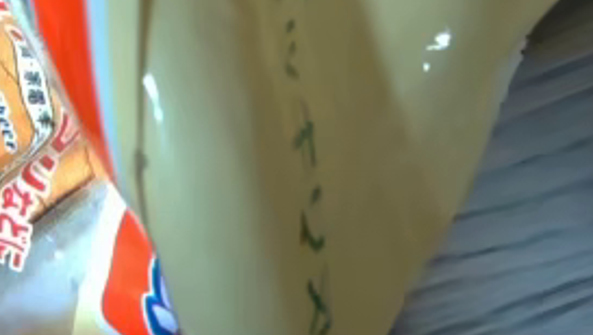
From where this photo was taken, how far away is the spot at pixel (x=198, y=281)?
0.066 metres.
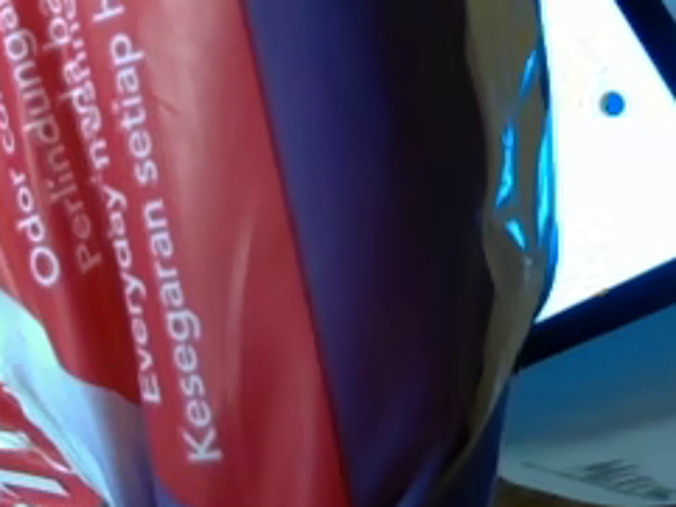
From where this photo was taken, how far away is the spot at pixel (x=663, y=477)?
0.193 metres.
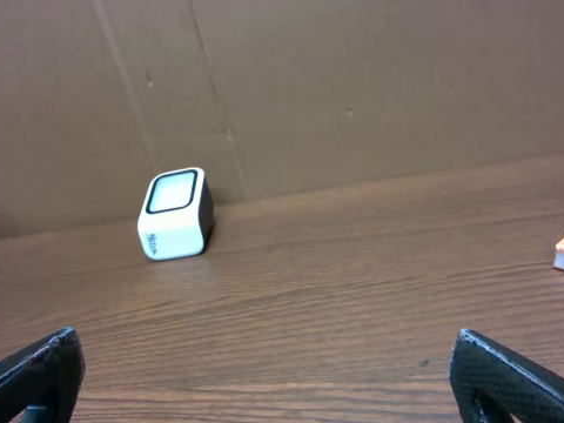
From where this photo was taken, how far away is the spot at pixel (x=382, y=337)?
0.331 metres.
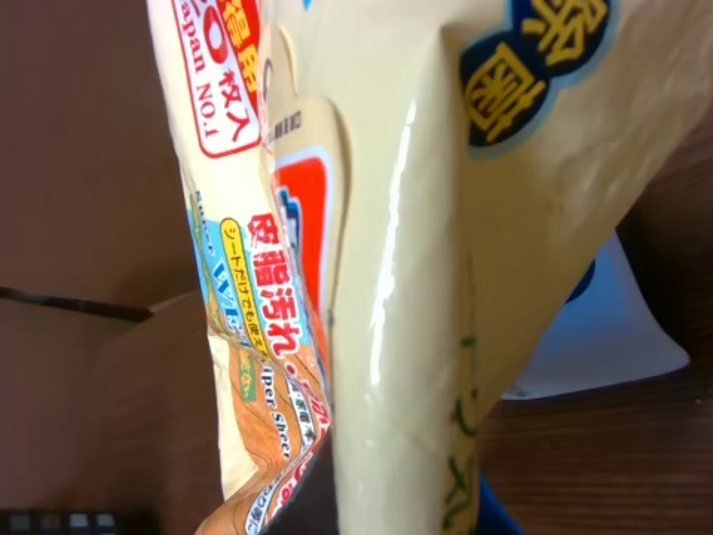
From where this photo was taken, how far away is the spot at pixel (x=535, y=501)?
0.221 metres.
